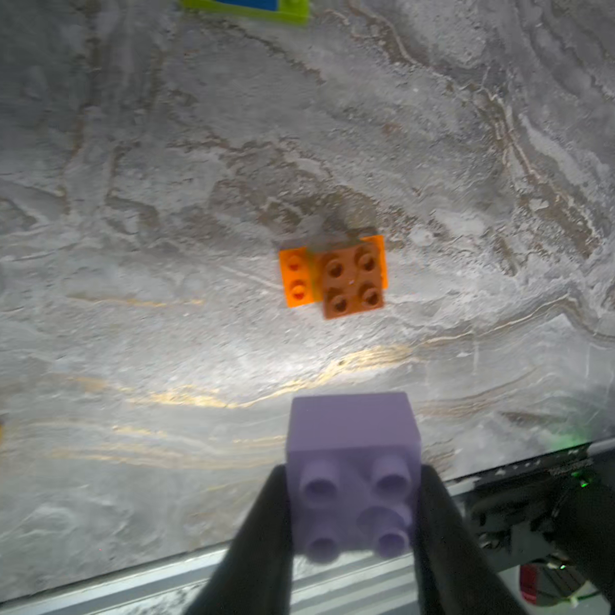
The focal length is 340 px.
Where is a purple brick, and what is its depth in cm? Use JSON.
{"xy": [355, 443], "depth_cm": 7.7}
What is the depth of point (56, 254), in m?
0.176
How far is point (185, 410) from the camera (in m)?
0.207
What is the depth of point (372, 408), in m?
0.088
